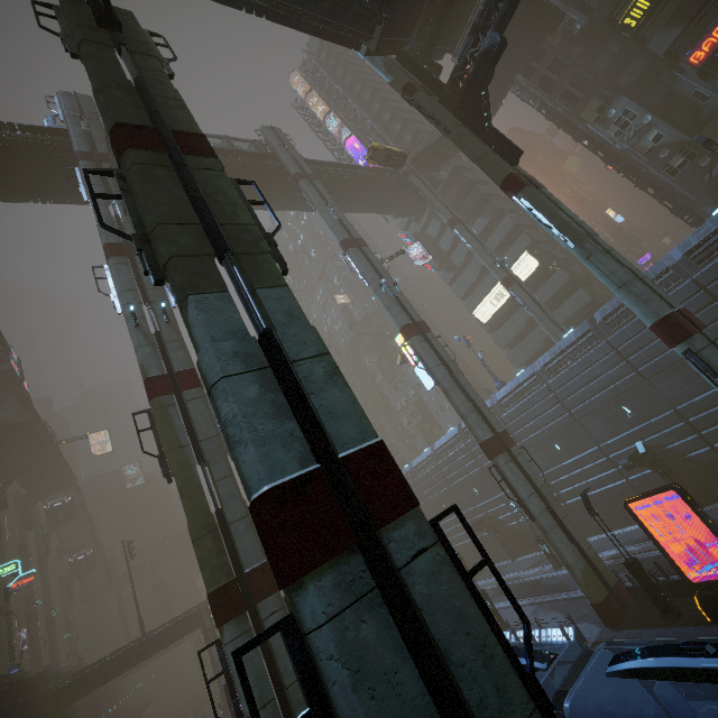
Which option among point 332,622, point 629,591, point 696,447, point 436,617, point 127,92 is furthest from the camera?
point 696,447

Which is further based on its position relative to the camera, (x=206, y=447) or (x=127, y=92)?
(x=206, y=447)

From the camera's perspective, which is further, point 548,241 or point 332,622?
point 548,241

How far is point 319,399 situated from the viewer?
18.7 feet

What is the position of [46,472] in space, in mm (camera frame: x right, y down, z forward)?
(-44576, 16246, 51219)

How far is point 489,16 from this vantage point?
57.4 ft

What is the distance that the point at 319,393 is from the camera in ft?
19.0

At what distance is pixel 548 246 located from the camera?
4247 centimetres

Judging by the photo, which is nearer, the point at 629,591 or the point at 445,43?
the point at 629,591

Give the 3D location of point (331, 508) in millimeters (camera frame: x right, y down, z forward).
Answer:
(-362, 1970, 4723)

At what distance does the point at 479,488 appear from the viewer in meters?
39.1

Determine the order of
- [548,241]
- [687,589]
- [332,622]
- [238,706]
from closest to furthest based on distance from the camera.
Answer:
1. [332,622]
2. [238,706]
3. [687,589]
4. [548,241]

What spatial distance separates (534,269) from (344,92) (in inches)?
1653

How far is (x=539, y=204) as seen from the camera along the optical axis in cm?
1600

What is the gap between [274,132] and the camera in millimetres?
34844

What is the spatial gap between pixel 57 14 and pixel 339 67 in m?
62.0

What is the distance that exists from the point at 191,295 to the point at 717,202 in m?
39.4

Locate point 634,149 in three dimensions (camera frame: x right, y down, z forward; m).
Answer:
(24.01, -18.24, 31.30)

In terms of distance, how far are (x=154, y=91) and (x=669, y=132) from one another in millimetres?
38288

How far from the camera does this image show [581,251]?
15.0 m

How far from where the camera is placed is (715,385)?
11984 millimetres

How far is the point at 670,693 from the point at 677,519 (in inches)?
924

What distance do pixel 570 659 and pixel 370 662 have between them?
19953 millimetres
